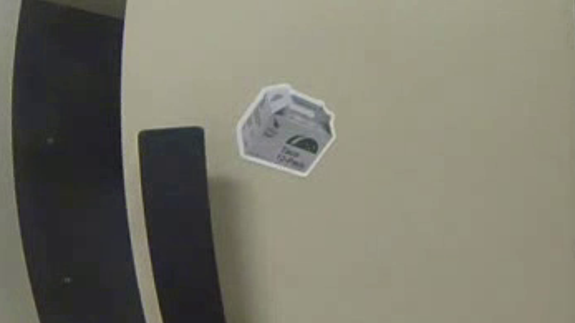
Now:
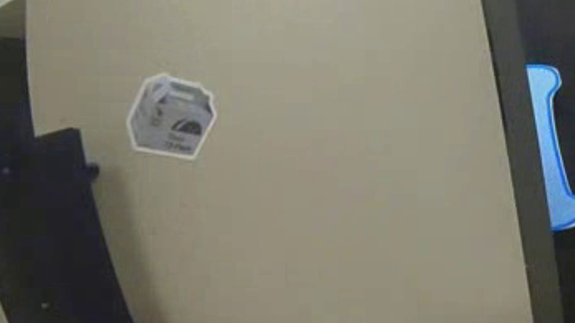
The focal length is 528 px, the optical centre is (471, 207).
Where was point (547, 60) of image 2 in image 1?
hidden
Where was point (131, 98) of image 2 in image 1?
[245, 105]
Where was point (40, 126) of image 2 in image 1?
[137, 118]
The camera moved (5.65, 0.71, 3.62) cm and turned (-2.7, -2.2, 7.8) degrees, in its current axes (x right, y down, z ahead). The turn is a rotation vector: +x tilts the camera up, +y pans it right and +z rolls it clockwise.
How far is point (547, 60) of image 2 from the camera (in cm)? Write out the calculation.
In image 1: hidden, so can't triangulate
Estimated depth ~ 86.7 cm
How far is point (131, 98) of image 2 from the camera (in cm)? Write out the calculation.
In image 1: (245, 105)
Lens distortion: too large to triangulate
Estimated depth ~ 22.2 cm
